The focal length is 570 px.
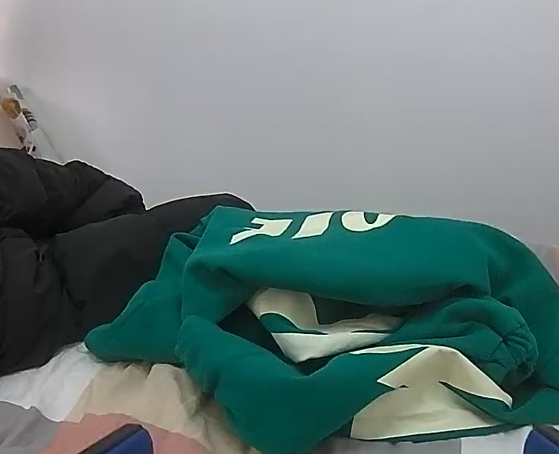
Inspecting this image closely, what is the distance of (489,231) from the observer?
57.0cm

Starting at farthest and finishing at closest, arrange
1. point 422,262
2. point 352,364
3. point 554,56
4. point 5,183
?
1. point 554,56
2. point 5,183
3. point 422,262
4. point 352,364

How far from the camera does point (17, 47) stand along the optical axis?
1885 mm

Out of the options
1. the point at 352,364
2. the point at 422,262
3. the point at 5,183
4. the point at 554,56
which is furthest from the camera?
the point at 554,56

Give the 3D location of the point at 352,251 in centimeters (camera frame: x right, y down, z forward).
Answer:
(7.4, 2.5, 57.8)

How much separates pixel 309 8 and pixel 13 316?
1492 mm

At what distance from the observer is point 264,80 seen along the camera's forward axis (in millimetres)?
1843

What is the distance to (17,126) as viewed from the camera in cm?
186.2

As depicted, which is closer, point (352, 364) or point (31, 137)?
point (352, 364)

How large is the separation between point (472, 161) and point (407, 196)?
0.823 ft

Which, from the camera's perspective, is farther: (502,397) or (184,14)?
(184,14)

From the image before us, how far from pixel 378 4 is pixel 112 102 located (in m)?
0.941

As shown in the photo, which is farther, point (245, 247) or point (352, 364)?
point (245, 247)

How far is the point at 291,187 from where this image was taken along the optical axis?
6.315ft

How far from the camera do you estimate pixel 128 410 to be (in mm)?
486

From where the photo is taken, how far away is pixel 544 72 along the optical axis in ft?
5.676

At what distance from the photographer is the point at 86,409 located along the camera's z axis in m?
0.502

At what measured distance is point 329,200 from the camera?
192.2cm

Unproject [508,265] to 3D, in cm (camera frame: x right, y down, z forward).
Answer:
(23.2, 3.6, 55.0)

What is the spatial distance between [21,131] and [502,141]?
1645 millimetres

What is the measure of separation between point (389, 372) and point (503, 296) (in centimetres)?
16.8

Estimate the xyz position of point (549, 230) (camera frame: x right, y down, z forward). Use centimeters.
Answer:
(94.1, -0.8, 186.1)

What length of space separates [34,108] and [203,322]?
1.716 meters
